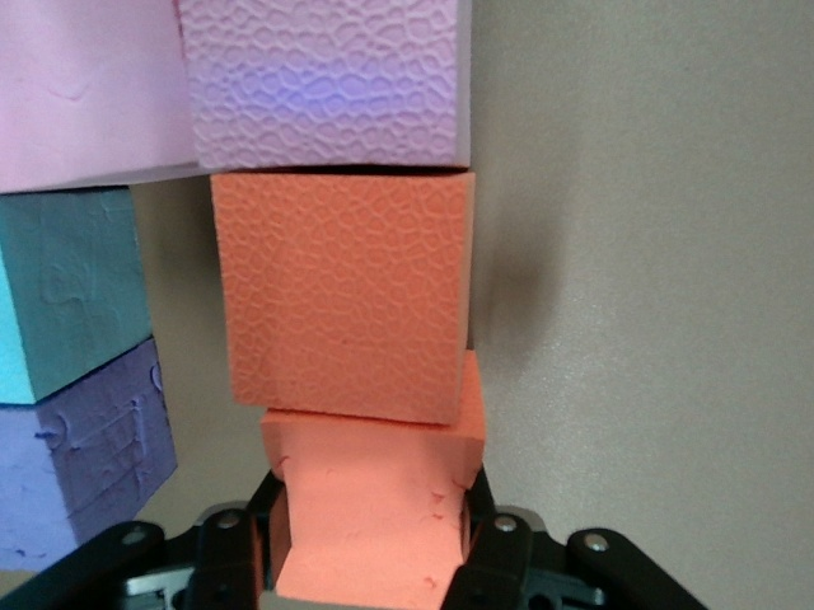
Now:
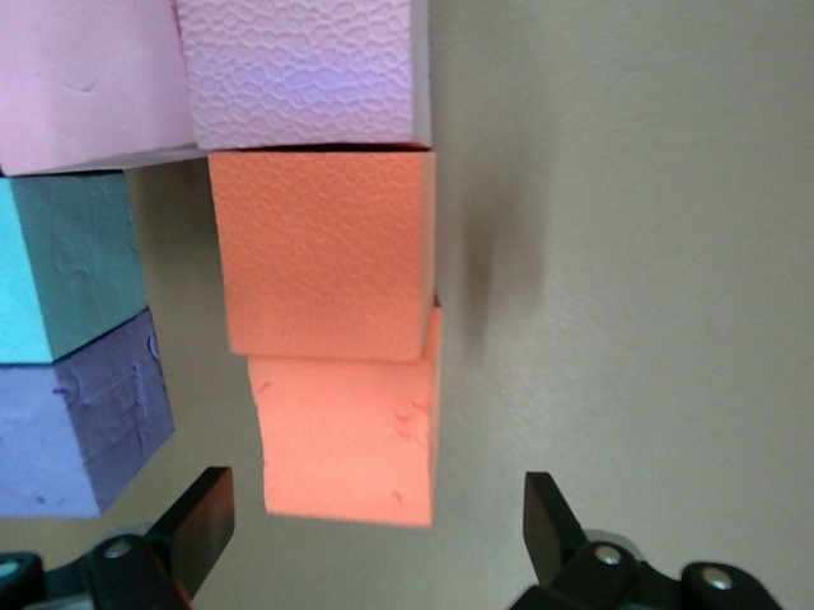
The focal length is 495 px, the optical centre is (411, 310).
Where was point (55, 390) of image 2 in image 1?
[37, 435]
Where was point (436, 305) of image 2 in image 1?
[470, 348]
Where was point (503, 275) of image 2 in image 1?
[546, 312]
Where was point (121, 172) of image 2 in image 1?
[126, 187]
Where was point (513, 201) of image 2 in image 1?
[561, 230]
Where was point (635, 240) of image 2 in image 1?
[703, 278]
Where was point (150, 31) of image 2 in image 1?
[148, 30]
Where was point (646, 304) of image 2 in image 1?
[713, 351]
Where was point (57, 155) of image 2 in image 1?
[41, 173]
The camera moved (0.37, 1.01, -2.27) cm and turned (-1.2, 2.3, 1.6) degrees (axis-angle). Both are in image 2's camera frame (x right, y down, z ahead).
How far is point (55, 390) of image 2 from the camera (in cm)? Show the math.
Match in image 1: (37, 435)
Lens distortion: small
With the camera's turn undone = (37, 435) rotated by (1.2, -2.3, -1.6) degrees = (11, 439)
Disparity in y = 439 - 390 = 49 px
Pixels from centre = 439 - 310 = 129 px
Depth = (focal length × move down - pixels from centre × move ahead) / disparity = (495 × 1.01 - 129 × (-2.27)) / 49 = (499.95 - (-292.83)) / 49 = 792.78 / 49 = 16.2 cm
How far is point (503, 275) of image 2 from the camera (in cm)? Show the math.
Match in image 1: (546, 312)
Lens distortion: small
With the camera's turn undone = (546, 312) rotated by (1.2, -2.3, -1.6) degrees = (525, 298)
Disparity in y = 298 - 275 = 23 px
Pixels from centre = 298 - 310 = -12 px
Depth = (focal length × move down - pixels from centre × move ahead) / disparity = (495 × 1.01 - (-12) × (-2.27)) / 23 = (499.95 - 27.24) / 23 = 472.71 / 23 = 20.6 cm
